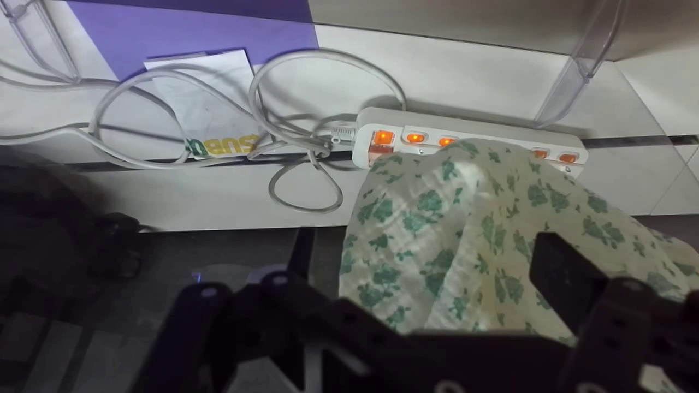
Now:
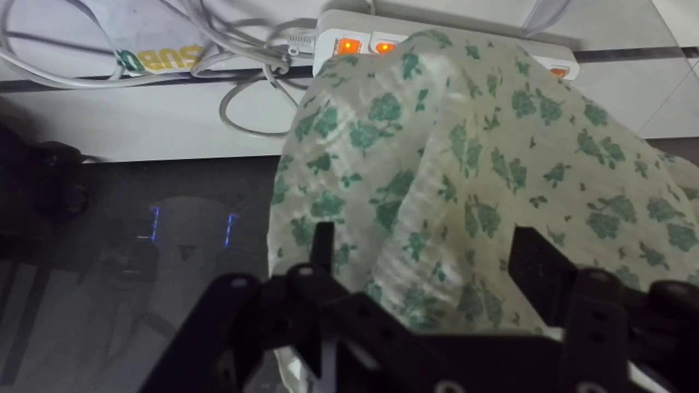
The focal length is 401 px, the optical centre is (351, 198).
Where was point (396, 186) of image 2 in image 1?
[440, 261]
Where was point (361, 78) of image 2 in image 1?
[410, 178]
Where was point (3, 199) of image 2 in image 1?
[66, 264]
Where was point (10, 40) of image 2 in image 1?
[100, 131]
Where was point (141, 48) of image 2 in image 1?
[208, 137]
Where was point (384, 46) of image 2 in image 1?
[414, 136]
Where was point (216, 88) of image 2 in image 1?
[265, 168]
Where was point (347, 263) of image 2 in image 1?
[403, 321]
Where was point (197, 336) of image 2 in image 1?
on the gripper
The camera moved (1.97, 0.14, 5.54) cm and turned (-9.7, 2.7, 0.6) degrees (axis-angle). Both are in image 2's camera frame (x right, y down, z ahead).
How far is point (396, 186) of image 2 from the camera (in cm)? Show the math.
In image 1: (440, 261)
Lens distortion: small
Corrected for the turn = (440, 261) rotated by (9.7, -2.7, -0.6) degrees = (420, 192)
Parallax in x = 420 − 396 = 24 px
Pixels from centre = 420 − 351 = 69 px
Depth = (focal length × move right − pixels from centre × move ahead) ÷ parallax = (401 × 1.97 − 69 × 5.54) ÷ 24 = (789.97 − 382.26) ÷ 24 = 407.71 ÷ 24 = 17.0 cm
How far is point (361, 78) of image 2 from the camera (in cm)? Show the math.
In image 1: (410, 178)
Lens distortion: small
Corrected for the turn = (410, 178) rotated by (9.7, -2.7, -0.6) degrees = (391, 108)
Parallax in x = 391 − 361 = 30 px
Pixels from centre = 391 − 351 = 40 px
Depth = (focal length × move right − pixels from centre × move ahead) ÷ parallax = (401 × 1.97 − 40 × 5.54) ÷ 30 = (789.97 − 221.6) ÷ 30 = 568.37 ÷ 30 = 18.9 cm
